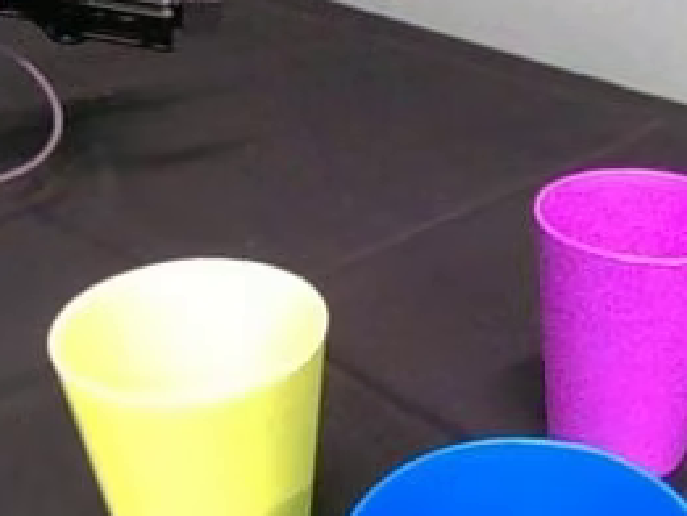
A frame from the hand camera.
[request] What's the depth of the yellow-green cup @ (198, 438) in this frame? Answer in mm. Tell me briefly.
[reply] 220 mm.
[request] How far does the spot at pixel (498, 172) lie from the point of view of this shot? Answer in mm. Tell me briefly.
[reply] 535 mm.
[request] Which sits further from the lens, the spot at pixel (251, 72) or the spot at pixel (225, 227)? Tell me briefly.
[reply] Farther: the spot at pixel (251, 72)
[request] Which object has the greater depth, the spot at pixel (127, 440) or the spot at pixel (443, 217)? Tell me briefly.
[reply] the spot at pixel (443, 217)
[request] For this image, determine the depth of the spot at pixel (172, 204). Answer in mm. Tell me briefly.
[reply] Approximately 505 mm.
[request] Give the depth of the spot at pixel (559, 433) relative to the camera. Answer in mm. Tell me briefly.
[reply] Somewhere near 318 mm.
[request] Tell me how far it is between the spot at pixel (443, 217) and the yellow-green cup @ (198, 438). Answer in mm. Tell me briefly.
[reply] Just about 284 mm.
